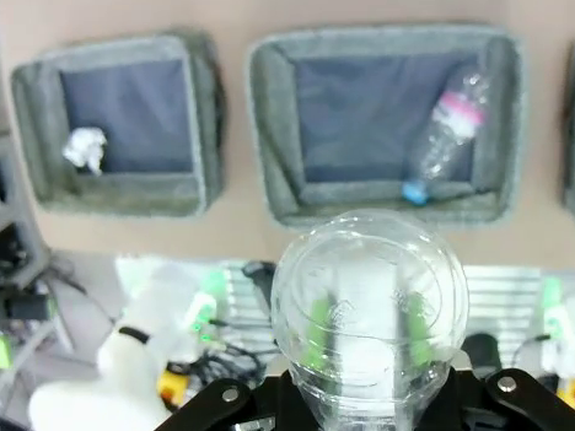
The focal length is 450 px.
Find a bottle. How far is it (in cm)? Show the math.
Position in the image: (439, 149)
Edge pixels: (412, 203), (481, 70)
Size in pixels = √((481 − 412)² + (203 − 70)²) = 150 px
Real size ≈ 17.4 cm
Depth = focal length × real size ÷ size in pixels = 450 × 17.4 ÷ 150 = 52.2 cm
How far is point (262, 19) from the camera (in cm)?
49.1
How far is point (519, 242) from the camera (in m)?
0.584
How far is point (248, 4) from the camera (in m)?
0.484
